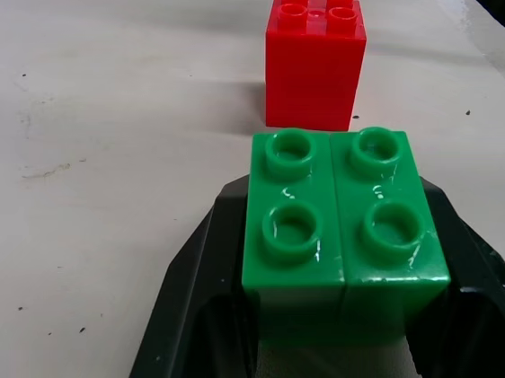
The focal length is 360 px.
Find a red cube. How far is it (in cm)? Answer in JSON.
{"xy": [316, 38], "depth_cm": 10.5}
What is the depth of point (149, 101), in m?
0.136
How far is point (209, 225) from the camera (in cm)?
7.8
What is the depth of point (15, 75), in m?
0.144
